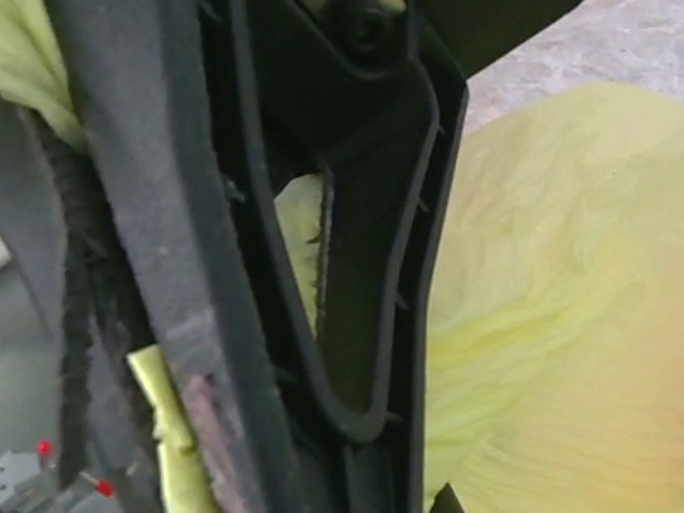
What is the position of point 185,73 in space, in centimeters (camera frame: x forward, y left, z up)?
(5.2, 1.2, 1.4)

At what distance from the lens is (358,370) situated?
70 millimetres

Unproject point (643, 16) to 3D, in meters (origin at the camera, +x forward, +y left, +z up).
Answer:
(0.498, -0.231, 0.184)

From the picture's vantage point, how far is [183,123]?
0.168 feet

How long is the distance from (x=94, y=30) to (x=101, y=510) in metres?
0.448

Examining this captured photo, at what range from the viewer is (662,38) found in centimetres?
47.2

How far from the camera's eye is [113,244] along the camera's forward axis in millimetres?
53

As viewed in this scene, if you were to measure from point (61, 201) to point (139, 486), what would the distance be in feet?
0.074

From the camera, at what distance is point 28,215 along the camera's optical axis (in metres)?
0.058

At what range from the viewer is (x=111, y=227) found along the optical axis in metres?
0.054

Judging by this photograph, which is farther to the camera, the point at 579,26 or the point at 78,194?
the point at 579,26

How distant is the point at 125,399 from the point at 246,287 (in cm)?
1.2

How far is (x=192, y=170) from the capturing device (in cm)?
5.0

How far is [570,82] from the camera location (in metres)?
0.492

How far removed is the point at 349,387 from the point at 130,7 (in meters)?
0.040

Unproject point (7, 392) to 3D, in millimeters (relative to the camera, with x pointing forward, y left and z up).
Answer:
(596, 284, -116)

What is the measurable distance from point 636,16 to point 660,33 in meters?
0.034

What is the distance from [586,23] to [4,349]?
58.6cm

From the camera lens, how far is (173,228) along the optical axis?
0.161 feet

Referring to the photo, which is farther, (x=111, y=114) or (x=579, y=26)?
(x=579, y=26)
